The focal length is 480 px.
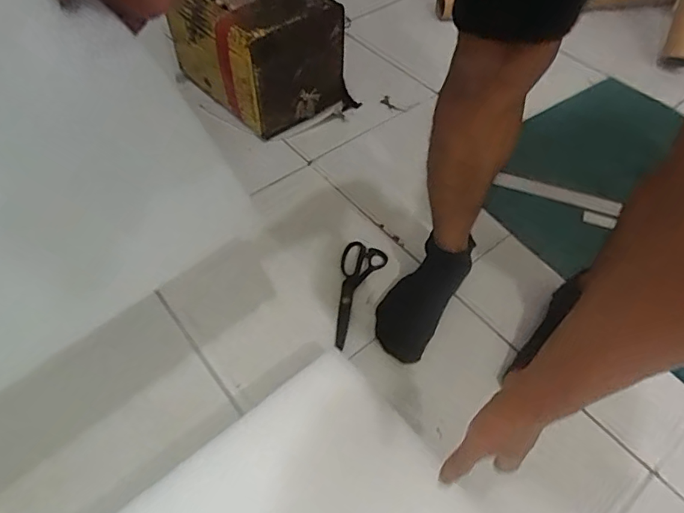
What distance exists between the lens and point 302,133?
1.11 meters

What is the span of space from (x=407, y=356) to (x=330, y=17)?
69.4 cm

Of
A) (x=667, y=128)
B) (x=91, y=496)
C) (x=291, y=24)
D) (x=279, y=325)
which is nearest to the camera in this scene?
(x=91, y=496)

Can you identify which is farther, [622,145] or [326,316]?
[622,145]

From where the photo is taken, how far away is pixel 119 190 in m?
0.49

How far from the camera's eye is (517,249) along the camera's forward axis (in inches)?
35.16

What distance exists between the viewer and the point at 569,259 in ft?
3.08

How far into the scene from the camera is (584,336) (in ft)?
1.18

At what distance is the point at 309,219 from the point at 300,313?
0.735 feet

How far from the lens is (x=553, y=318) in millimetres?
765

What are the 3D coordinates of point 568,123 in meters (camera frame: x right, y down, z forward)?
(0.571, -0.336, 1.210)

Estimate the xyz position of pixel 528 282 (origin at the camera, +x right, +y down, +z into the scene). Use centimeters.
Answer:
(33.3, 4.6, 85.6)

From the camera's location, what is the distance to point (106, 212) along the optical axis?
1.586ft

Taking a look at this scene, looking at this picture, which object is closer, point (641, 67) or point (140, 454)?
point (140, 454)

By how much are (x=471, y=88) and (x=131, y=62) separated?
1.174ft

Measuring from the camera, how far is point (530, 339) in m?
0.77

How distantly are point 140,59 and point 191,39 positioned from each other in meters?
0.64

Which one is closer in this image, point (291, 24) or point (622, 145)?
point (291, 24)

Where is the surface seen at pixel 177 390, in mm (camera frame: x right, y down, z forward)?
(-247, 200, 718)

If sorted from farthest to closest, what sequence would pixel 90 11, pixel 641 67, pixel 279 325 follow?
pixel 641 67 → pixel 279 325 → pixel 90 11

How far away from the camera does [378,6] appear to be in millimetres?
1573

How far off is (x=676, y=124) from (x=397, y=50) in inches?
33.43

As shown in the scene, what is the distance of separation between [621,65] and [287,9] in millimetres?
1168
